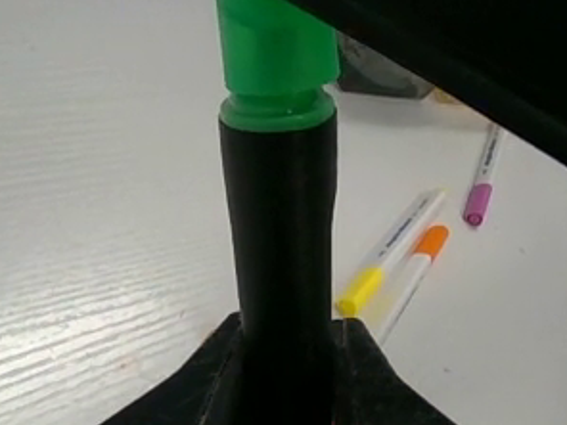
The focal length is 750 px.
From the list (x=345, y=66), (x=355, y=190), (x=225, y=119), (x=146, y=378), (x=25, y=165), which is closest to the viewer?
(x=225, y=119)

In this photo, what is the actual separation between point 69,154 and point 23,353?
9.7 cm

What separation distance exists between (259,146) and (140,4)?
0.335 meters

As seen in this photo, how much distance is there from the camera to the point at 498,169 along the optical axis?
0.507 meters

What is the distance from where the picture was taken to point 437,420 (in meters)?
0.087

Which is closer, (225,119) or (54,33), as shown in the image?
(225,119)

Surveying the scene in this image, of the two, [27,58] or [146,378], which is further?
[27,58]

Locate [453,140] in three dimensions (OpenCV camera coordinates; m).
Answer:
(0.113, -0.048, 0.497)

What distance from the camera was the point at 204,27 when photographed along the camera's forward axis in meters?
0.428

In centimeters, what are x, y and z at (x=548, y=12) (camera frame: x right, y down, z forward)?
(2.8, -2.1, 7.9)

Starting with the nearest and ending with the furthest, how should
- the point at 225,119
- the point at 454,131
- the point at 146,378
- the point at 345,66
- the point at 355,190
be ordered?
the point at 225,119 → the point at 146,378 → the point at 355,190 → the point at 345,66 → the point at 454,131

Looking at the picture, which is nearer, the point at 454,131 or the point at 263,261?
the point at 263,261

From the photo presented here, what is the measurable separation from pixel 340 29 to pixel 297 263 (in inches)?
1.38

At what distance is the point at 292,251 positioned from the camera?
0.107 m

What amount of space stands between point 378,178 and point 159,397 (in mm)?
348

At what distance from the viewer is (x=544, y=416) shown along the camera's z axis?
40.4 cm

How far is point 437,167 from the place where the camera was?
1.551ft

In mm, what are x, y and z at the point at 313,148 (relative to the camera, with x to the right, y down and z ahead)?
(4, -9, 102)

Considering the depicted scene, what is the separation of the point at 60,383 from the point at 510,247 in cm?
29.6

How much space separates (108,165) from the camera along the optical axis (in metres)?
0.346

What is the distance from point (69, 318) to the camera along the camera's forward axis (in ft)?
0.979

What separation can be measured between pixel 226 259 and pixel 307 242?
246 millimetres

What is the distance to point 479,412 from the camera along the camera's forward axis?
0.382 meters
